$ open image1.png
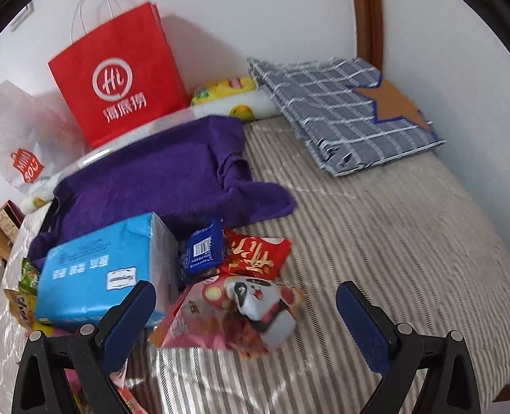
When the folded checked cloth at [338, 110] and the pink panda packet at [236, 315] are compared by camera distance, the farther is the folded checked cloth.
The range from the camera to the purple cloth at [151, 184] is 28.3 centimetres.
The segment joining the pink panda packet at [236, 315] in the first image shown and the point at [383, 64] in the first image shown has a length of 62.1 centimetres.
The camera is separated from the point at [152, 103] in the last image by 33.7 centimetres.
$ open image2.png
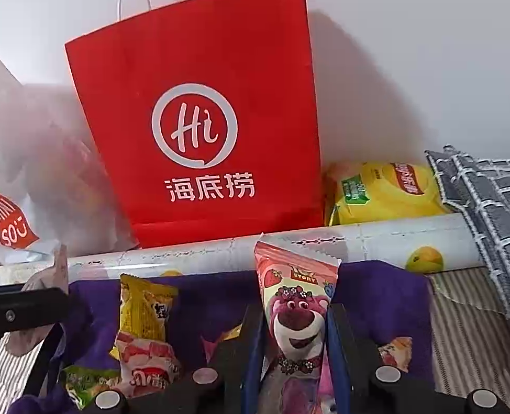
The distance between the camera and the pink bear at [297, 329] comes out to 10.1 centimetres.
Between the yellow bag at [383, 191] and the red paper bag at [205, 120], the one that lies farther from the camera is the yellow bag.
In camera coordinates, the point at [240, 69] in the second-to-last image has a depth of 43.2 centimetres.
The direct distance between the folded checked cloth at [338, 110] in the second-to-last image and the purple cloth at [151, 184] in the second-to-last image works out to 30.1 centimetres.
